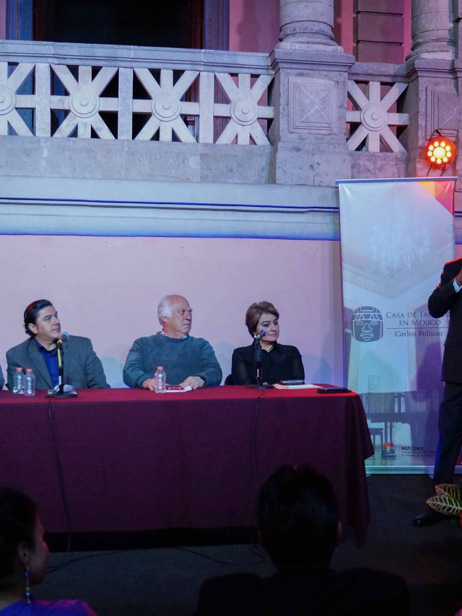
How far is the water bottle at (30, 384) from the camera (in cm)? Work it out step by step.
Opposite edges: (29, 368), (29, 396)
Physical size ~ 14.6 cm
Apparent size = 396 - 368 = 28 px
Focal length ~ 850 px
Distance = focal length * physical size / apparent size = 850 * 14.6 / 28 = 443.2 cm
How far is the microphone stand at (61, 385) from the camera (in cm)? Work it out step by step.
Opposite edges: (62, 338), (53, 397)
Physical size ~ 27.7 cm
Apparent size = sqrt((62 - 53)**2 + (397 - 338)**2) = 60 px
Distance = focal length * physical size / apparent size = 850 * 27.7 / 60 = 392.4 cm
